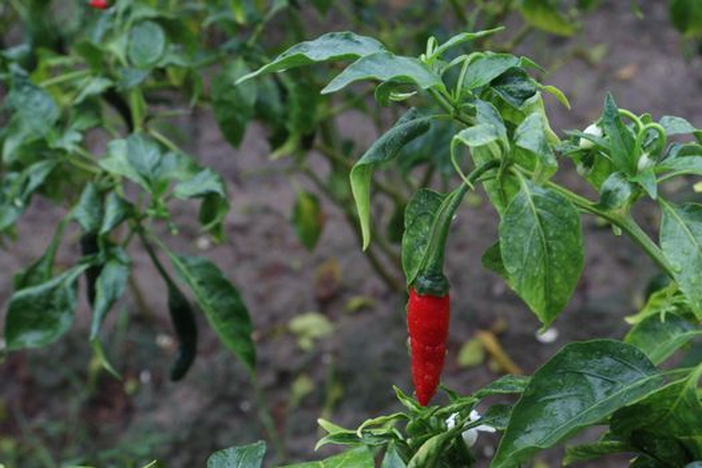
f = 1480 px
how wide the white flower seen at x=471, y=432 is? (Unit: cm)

2.3

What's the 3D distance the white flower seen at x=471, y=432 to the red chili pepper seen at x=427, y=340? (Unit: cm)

5.0

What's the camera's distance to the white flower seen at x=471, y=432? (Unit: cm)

71.8

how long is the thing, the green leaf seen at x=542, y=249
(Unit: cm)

6.0

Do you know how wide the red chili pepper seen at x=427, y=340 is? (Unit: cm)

1.7

